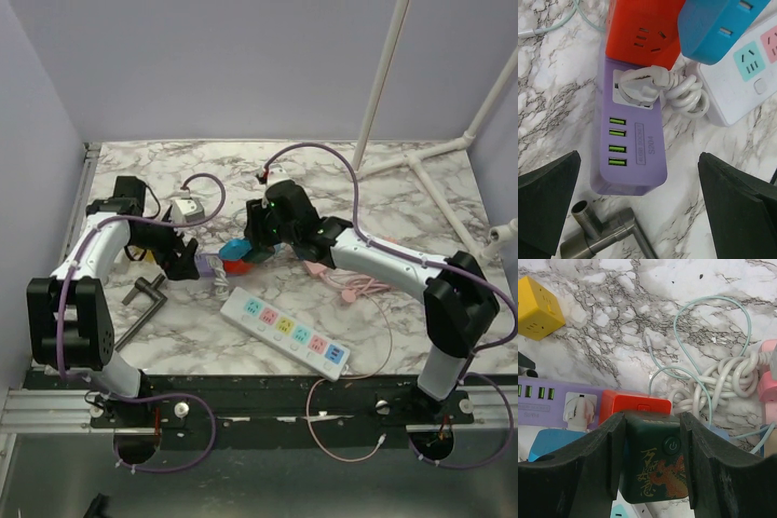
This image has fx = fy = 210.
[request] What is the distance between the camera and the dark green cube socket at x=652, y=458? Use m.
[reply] 0.135 meters.
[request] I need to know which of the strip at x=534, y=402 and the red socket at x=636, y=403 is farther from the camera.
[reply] The strip.
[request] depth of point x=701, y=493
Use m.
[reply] 0.073 meters.
